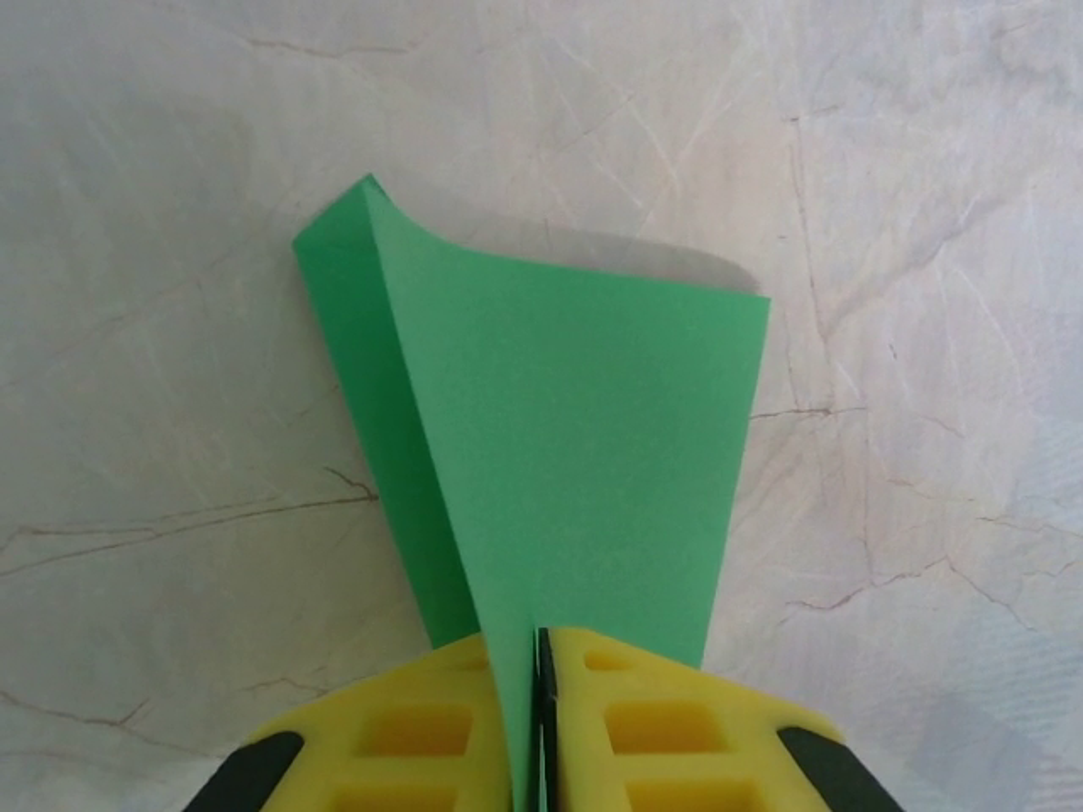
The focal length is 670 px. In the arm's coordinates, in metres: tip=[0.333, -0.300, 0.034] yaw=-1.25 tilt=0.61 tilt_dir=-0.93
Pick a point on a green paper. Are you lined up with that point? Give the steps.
Green paper: at (559, 459)
Spot straight below the gripper: (498, 623)
Gap right in the picture: about 0.013 m
Gap up in the picture: about 0.023 m
Picture right, in the arm's axes = (cos(yaw), sin(yaw)) = (cos(-1.25), sin(-1.25)) = (0.315, -0.949)
Picture up, in the arm's axes = (-sin(yaw), cos(yaw)) = (0.949, 0.315)
Move = gap right * picture right + gap up * picture up = 0.013 * (0.315, -0.949) + 0.023 * (0.949, 0.315) = (0.026, -0.005) m
Target = tip + move = (0.333, -0.300) + (0.026, -0.005) = (0.359, -0.305) m
Length of the move = sqrt(0.026^2 + (-0.005)^2) = 0.026 m
Lined up (within 0.02 m)? 0.026 >= 0.02, so no
